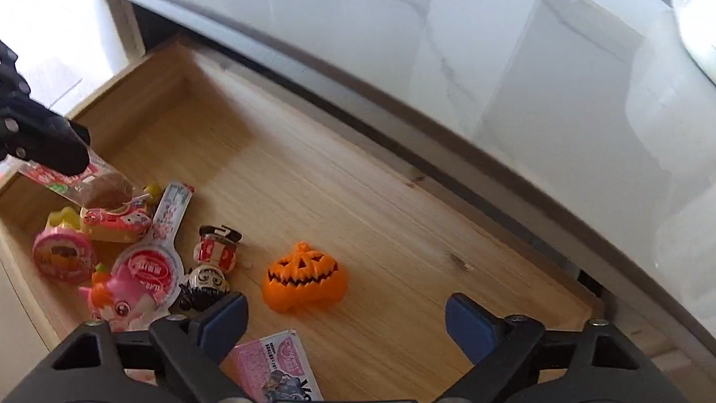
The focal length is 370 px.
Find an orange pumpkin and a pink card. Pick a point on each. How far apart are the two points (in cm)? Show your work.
Orange pumpkin: pixel (307, 276), depth ≈ 22.5 cm
Pink card: pixel (271, 366), depth ≈ 20.9 cm
Difference in the image plane ≈ 5.9 cm
Depth difference = 22.5 - 20.9 = 1.6 cm
Total distance = √(difference in the image plane² + depth difference²) = √(5.9² + 1.6²) = 6.1 cm
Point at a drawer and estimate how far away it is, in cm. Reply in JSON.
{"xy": [271, 173], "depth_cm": 30.1}
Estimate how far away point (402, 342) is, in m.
0.242
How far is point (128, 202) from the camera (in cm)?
23.1
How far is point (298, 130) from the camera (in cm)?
26.8
